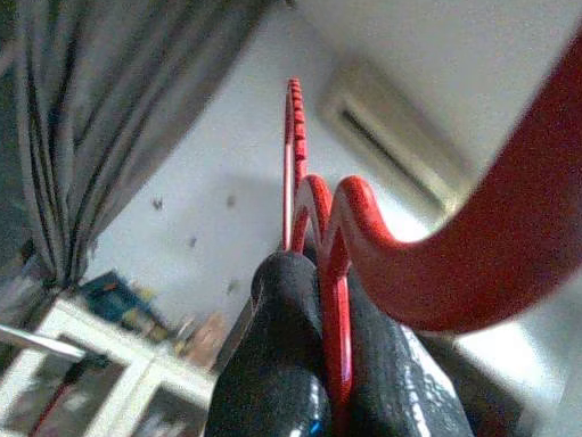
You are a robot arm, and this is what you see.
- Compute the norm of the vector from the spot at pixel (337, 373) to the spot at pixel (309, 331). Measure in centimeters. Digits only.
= 0.8
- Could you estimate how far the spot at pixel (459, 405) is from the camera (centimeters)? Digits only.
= 6.2
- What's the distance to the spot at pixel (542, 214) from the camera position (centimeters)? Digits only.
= 5.1
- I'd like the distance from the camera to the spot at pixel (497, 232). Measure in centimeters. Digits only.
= 5.1
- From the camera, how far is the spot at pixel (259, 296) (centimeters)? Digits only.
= 8.0
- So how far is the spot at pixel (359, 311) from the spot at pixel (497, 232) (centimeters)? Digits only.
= 2.5
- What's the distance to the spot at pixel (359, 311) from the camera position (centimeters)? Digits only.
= 6.9
